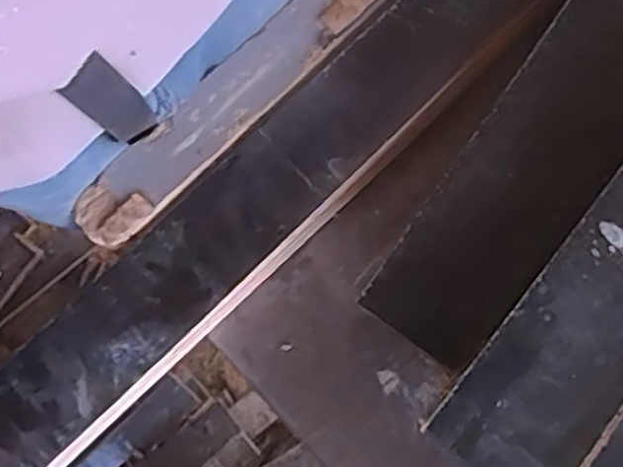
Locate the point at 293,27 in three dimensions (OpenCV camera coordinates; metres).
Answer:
(-0.014, -0.174, 0.588)

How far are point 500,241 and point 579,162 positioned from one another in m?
0.080

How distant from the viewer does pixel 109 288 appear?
591 millimetres

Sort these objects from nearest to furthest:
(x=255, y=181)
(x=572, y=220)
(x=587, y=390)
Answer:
(x=587, y=390) → (x=572, y=220) → (x=255, y=181)

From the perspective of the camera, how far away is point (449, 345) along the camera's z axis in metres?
0.470

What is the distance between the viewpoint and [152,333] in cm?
57.6

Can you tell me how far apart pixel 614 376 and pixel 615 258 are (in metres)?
0.069

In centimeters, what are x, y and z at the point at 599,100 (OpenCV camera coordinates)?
(20.8, -9.5, 47.5)

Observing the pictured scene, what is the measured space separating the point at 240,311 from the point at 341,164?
0.152 m

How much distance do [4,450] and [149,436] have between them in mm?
633

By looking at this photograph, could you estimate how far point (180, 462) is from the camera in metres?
1.159

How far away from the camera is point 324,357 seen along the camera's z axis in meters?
0.595

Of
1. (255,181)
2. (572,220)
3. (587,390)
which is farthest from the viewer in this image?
(255,181)

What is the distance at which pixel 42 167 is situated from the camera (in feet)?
1.538

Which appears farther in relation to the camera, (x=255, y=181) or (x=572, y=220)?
(x=255, y=181)

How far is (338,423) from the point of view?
0.583m

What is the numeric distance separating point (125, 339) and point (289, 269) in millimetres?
133

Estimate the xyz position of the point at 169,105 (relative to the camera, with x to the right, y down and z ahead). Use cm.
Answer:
(-10.7, -10.1, 56.4)

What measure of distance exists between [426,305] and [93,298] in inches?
10.51

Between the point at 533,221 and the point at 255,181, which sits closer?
the point at 533,221

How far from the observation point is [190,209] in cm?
58.1

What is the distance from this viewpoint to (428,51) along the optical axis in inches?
22.01

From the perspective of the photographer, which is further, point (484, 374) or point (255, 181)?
point (255, 181)
